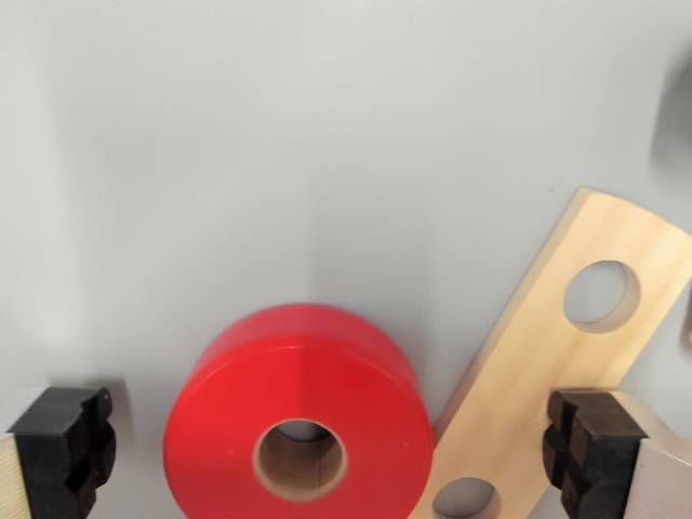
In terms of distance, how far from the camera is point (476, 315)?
106mm

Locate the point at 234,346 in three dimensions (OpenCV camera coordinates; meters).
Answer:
(-0.020, 0.014, 0.092)

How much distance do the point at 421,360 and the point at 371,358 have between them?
0.020 meters

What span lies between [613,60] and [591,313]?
4.6cm

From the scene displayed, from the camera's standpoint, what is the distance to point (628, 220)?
3.91 inches

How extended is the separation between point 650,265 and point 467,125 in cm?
4.3

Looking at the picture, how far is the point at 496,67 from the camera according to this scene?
0.093 metres

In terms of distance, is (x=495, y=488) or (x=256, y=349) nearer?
(x=256, y=349)

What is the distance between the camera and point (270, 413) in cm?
9.3

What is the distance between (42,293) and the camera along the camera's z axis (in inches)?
4.01

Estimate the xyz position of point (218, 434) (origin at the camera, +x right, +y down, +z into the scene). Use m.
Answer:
(-0.023, 0.030, 0.095)

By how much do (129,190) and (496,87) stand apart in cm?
6.7

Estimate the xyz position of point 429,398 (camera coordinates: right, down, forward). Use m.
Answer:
(0.015, 0.028, 0.111)

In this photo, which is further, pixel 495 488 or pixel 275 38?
pixel 495 488

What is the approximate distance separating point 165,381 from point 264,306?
25mm

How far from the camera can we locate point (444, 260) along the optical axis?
103mm

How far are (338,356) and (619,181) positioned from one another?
0.195 feet

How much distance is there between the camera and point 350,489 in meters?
0.098

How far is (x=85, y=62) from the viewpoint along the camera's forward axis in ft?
0.299

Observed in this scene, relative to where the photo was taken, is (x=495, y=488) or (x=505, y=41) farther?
(x=495, y=488)

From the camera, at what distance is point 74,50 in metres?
0.091
